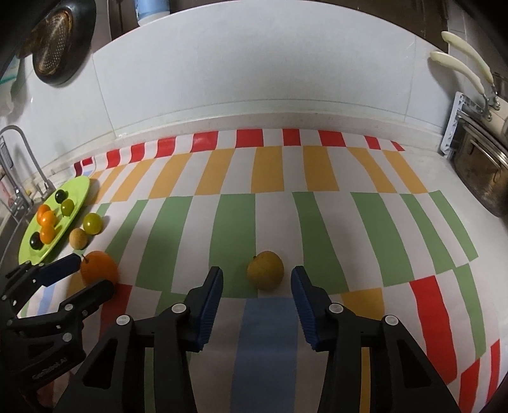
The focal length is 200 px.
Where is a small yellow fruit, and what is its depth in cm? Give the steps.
Location: (265, 270)
Opposite edges: (251, 261), (281, 281)
Apparent size = √((281 − 251)² + (281 − 261)²) = 36 px
True size ≈ 2.5 cm
Depth = focal length × true size ÷ apparent size = 200 × 2.5 ÷ 36 = 13.9 cm
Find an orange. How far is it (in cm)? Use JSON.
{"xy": [100, 268], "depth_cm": 11.9}
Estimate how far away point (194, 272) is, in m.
0.150
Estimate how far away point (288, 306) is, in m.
0.127
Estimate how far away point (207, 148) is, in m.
0.292
